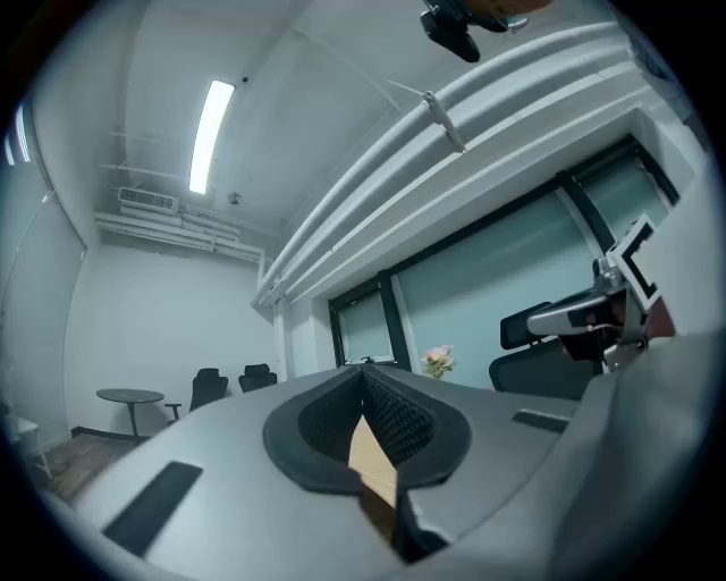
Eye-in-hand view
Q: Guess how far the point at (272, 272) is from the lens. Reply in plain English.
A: Roughly 1.71 meters.
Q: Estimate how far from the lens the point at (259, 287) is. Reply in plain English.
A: The depth is 2.08 meters.
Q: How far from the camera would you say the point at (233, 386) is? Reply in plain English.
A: 1.82 meters.
